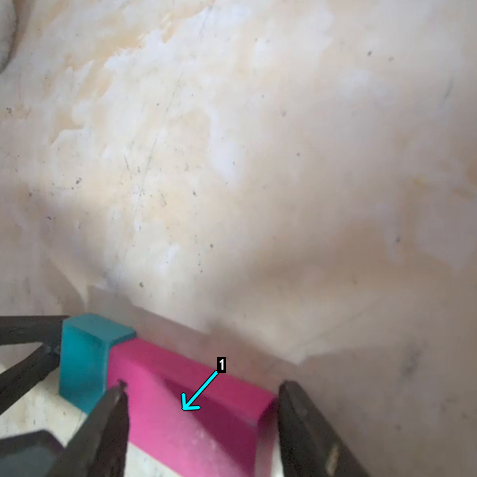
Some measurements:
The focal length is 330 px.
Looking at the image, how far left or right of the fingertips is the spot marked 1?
left by 0.5 centimeters
